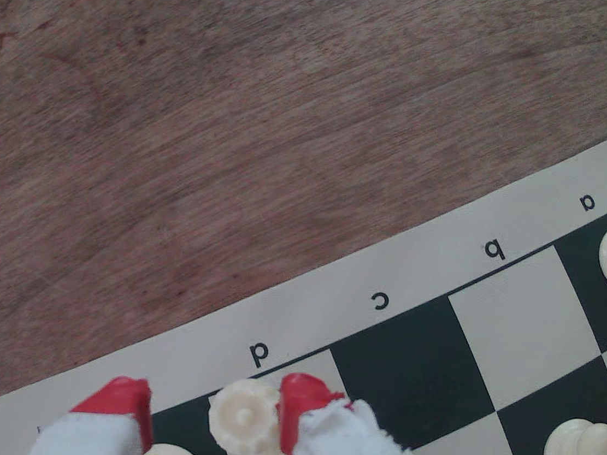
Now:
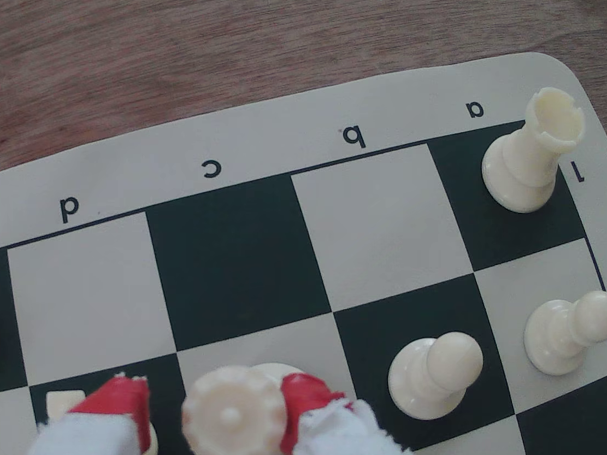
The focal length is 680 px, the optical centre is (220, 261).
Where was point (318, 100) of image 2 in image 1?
[460, 220]
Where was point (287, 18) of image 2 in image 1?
[417, 138]
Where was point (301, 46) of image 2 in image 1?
[435, 166]
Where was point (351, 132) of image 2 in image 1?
[491, 246]
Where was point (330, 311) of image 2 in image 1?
[494, 410]
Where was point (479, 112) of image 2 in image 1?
[591, 205]
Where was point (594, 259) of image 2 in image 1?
out of view
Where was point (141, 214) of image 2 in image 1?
[327, 351]
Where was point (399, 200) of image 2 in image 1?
[538, 302]
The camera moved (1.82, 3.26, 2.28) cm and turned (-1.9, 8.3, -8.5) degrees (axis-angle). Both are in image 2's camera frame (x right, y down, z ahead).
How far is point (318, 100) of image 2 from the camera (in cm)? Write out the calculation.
Match in image 1: (460, 220)
Lens distortion: too large to triangulate
Depth ≈ 17.3 cm
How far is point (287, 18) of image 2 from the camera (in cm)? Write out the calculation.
Match in image 1: (417, 138)
Lens distortion: too large to triangulate
Depth ≈ 18.4 cm
